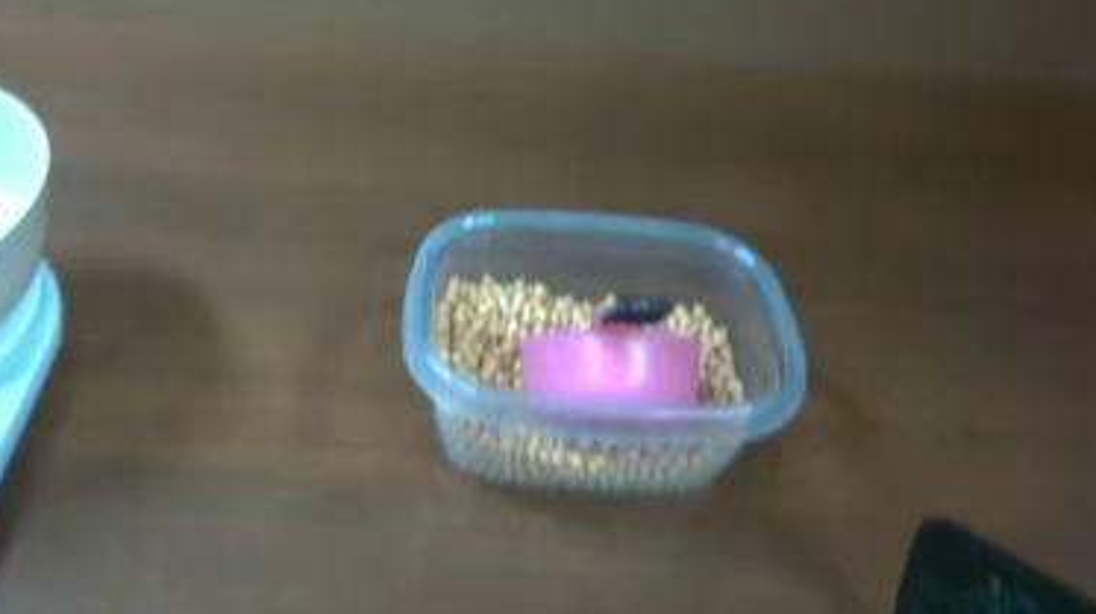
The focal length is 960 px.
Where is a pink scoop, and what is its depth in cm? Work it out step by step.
Position in the image: (612, 362)
Edge pixels: (523, 357), (696, 367)
Size in the image = sqrt((696 - 523)^2 + (367 - 357)^2) = 173 px
Actual size ≈ 6.7 cm
Depth = focal length * actual size / size in the image = 960 * 6.7 / 173 = 37.2 cm
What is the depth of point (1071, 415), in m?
0.461
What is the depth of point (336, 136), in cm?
60.5
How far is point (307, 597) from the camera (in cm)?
36.1
